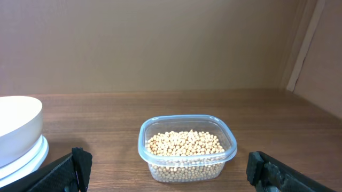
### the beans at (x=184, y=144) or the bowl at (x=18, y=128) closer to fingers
the beans

